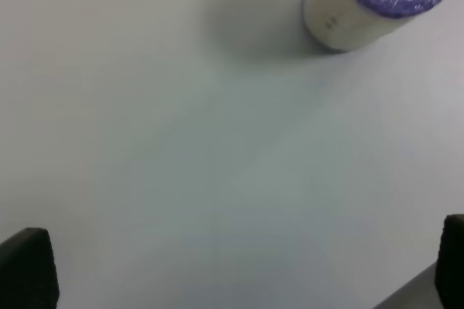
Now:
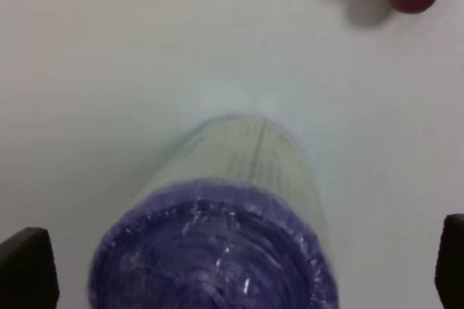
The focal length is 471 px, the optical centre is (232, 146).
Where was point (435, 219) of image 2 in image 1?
[449, 71]
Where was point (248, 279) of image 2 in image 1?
out of view
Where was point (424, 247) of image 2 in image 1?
[438, 86]
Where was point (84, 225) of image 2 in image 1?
[238, 13]
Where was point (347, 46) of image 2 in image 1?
out of view
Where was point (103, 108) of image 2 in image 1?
out of view
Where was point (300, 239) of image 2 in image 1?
out of view
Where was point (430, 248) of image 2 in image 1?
[442, 88]
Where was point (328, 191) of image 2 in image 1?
[393, 36]
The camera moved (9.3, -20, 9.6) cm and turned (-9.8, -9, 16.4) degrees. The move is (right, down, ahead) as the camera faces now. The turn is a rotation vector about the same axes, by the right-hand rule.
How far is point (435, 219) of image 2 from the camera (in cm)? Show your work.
Match in image 1: (449, 71)
Lens distortion: small
With the camera's turn undone = (449, 71) rotated by (9.8, 9, -16.4) degrees = (514, -105)
Shift in y = -105 - 219 = -324 px
Pixels from centre = -105 - 146 = -251 px
Depth = (focal length * move down - pixels from centre * move ahead) / shift = (471 * (-20) - (-251) * 9.6) / (-324) = (-9420 - (-2409.6)) / (-324) = -7010.4 / (-324) = 21.6 cm
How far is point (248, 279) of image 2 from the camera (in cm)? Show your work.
Match in image 1: out of view, so can't triangulate
Depth ≈ 11.3 cm
